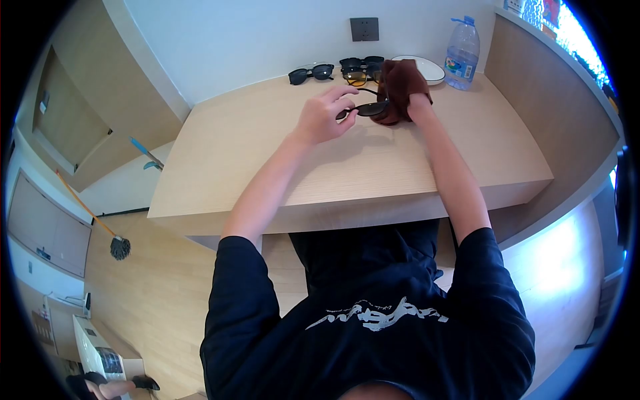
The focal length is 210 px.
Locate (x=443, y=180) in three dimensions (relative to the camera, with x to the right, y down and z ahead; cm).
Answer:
(21.6, -3.1, 30.7)

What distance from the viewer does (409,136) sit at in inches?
15.26

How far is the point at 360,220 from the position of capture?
0.45 metres

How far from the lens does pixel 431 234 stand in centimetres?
54.2

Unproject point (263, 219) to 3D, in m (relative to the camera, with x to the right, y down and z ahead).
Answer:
(-0.098, 0.037, 0.356)

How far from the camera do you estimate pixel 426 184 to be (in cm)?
34.3

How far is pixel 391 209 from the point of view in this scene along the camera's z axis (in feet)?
1.33

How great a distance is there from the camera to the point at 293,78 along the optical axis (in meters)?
0.54

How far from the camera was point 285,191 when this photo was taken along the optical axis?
0.37 m

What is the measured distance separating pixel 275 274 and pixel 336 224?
84.4 centimetres

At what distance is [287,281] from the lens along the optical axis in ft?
3.75

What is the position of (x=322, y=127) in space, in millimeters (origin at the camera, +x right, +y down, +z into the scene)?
(7, -117, 325)

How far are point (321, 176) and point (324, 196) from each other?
4.0 centimetres

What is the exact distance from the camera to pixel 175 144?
1.781ft
